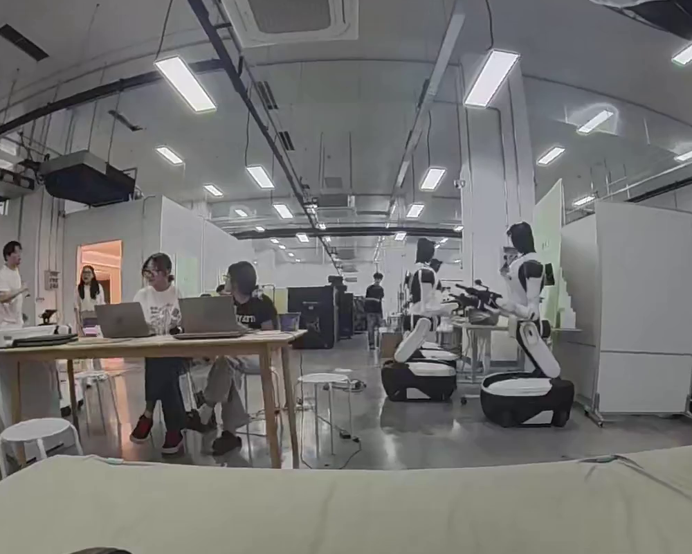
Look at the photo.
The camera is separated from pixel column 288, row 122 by 803 cm.
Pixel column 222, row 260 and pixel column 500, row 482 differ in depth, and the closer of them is pixel column 500, row 482.
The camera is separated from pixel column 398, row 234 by 818 cm.
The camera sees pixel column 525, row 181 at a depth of 563 cm.
